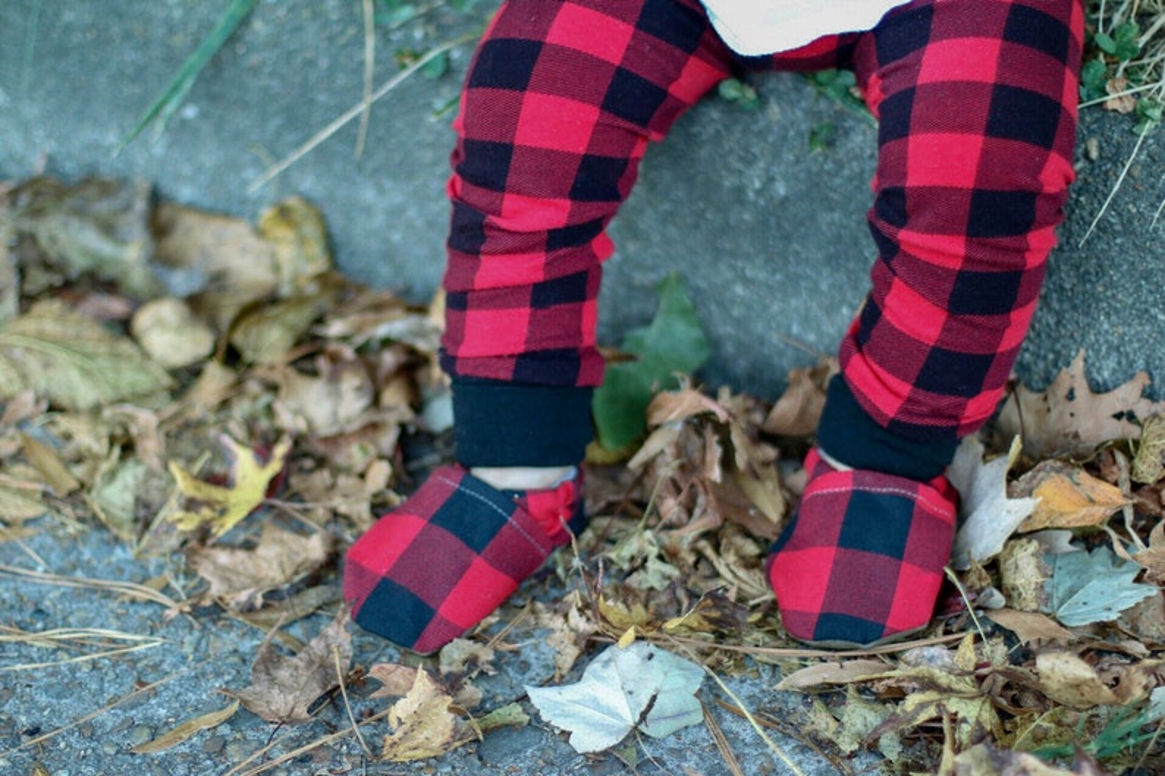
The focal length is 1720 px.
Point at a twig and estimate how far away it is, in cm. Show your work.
Pixel: (355, 112)
Opposite edges: (247, 188), (476, 33)
Size in the image = √((476 - 247)² + (188 - 33)²) = 277 px
Real size ≈ 14.6 cm
Depth = focal length × real size / size in the image = 1720 × 14.6 / 277 = 90.7 cm
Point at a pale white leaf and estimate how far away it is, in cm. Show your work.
Pixel: (624, 697)
Opposite edges: (542, 715), (702, 681)
Size in the image = √((702 - 542)² + (715 - 681)²) = 164 px
Real size ≈ 6.4 cm
Depth = focal length × real size / size in the image = 1720 × 6.4 / 164 = 67.1 cm
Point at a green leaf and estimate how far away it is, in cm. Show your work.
Pixel: (649, 365)
Opposite edges: (602, 445), (690, 299)
Size in the image = √((690 - 602)² + (445 - 299)²) = 170 px
Real size ≈ 8.3 cm
Depth = focal length × real size / size in the image = 1720 × 8.3 / 170 = 84.0 cm
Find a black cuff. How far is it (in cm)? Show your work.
Pixel: (876, 440)
Opposite edges: (822, 415), (944, 470)
Size in the image = √((944 - 822)² + (470 - 415)²) = 134 px
Real size ≈ 5.5 cm
Depth = focal length × real size / size in the image = 1720 × 5.5 / 134 = 70.6 cm
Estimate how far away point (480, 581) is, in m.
0.712
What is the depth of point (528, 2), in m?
0.708
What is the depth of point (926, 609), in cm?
68.3
